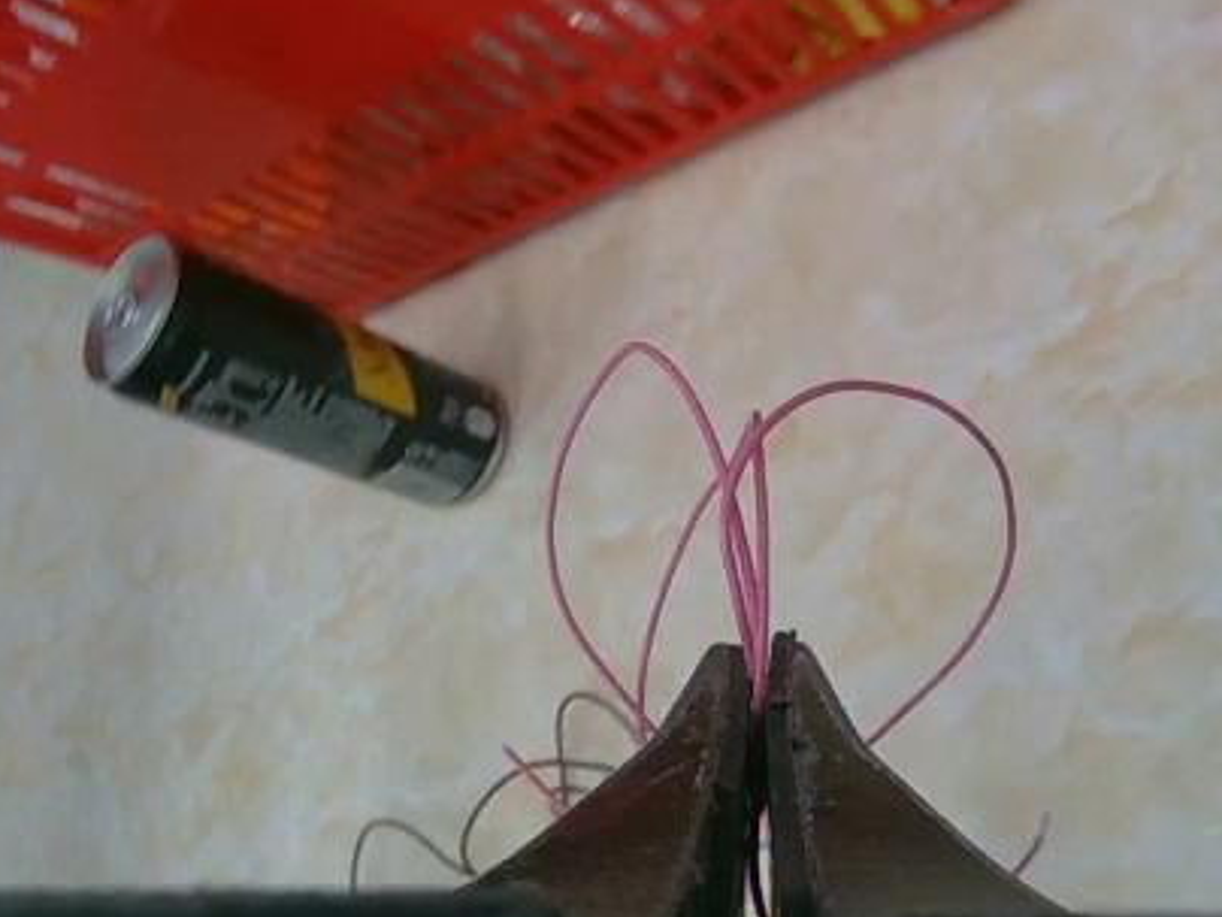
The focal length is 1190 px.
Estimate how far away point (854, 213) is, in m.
0.419
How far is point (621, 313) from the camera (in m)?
0.473
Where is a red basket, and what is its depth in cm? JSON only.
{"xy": [340, 25], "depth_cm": 37.2}
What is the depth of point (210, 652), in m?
0.578
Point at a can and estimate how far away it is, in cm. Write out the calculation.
Pixel: (192, 337)
Edges: (100, 297), (492, 474)
Size in the image = √((492 - 100)² + (474 - 297)²) = 430 px
Physical size ≈ 15.1 cm
Distance = focal length · physical size / size in the image = 1190 · 15.1 / 430 = 41.8 cm
